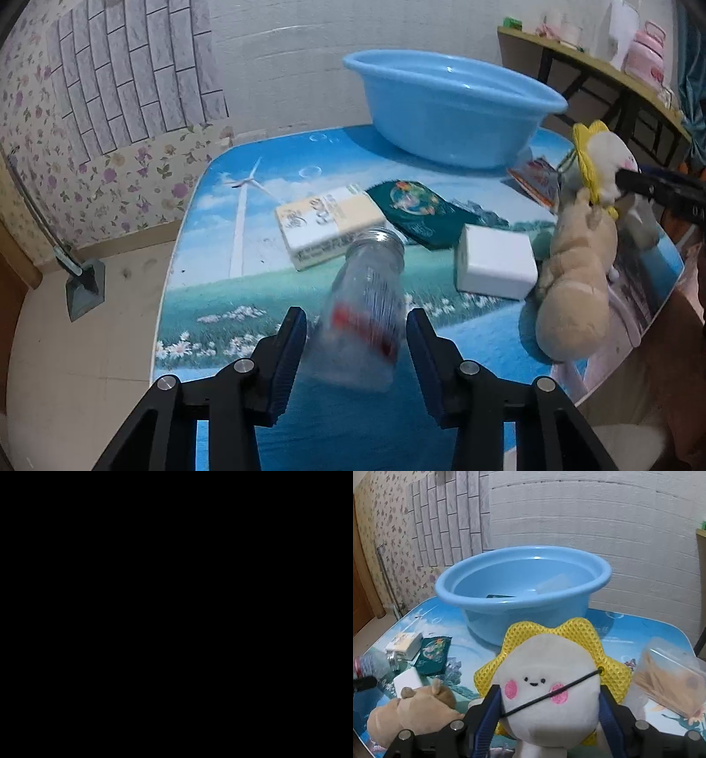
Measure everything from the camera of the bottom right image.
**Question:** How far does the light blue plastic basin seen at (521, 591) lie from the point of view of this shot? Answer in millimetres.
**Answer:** 382

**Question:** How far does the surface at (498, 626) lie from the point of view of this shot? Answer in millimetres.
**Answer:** 215

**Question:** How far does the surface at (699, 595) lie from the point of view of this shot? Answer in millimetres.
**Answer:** 591

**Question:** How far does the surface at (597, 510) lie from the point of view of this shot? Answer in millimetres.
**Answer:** 622

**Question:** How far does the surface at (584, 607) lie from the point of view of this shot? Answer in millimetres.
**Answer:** 245

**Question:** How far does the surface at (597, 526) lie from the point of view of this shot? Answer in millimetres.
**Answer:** 659

